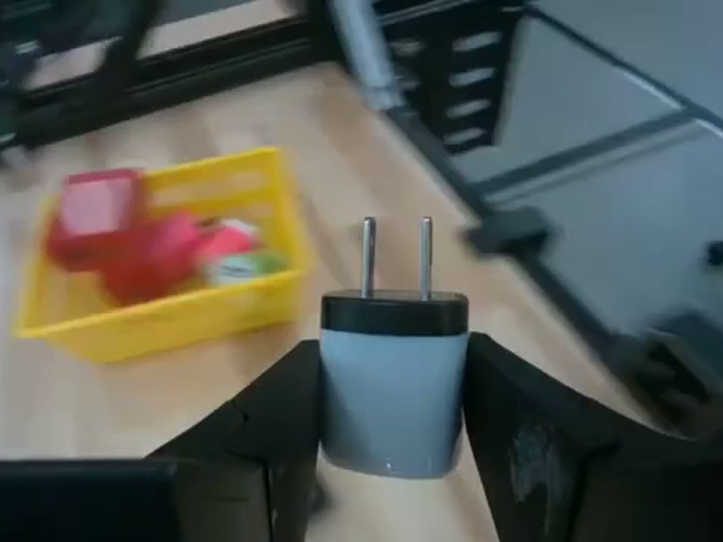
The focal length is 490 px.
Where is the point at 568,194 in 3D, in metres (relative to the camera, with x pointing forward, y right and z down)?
(1.538, 0.647, -0.238)

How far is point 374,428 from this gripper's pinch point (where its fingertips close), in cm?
2.0

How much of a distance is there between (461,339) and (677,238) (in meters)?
1.567

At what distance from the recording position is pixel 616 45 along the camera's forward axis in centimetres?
207.3

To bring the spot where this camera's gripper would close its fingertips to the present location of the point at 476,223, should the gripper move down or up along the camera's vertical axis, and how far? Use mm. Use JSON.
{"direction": "up", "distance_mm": 53}

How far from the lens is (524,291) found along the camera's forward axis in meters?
0.305

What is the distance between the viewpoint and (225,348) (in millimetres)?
294

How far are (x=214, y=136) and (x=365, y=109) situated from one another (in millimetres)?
139

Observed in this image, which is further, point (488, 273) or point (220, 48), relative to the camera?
point (220, 48)

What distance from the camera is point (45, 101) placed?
0.462 meters

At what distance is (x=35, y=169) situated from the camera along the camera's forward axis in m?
0.426

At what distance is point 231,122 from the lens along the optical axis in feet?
1.470

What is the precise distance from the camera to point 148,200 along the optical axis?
0.302 m

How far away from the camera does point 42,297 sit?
0.264 meters

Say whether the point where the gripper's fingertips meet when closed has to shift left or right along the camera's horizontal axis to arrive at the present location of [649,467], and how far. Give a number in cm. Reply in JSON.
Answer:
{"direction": "right", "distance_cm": 2.2}

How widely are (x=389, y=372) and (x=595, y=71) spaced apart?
88.49 inches

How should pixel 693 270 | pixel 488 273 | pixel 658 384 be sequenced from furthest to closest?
pixel 693 270 > pixel 488 273 > pixel 658 384

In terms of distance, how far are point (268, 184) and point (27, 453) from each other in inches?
8.35

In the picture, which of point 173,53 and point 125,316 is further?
point 173,53

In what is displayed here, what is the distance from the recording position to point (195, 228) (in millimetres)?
314

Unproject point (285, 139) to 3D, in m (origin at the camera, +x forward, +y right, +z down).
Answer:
(0.426, -0.067, -0.115)

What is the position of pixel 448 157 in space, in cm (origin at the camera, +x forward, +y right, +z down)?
(39.4, 6.9, -9.1)

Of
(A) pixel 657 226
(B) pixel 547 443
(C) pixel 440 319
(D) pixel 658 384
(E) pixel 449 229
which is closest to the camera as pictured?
(B) pixel 547 443

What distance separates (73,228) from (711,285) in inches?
58.46

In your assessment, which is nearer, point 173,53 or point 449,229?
point 449,229

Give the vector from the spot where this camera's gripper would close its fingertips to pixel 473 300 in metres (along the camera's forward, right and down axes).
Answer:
(0.193, 0.062, -0.002)

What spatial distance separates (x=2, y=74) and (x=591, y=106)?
1862 mm
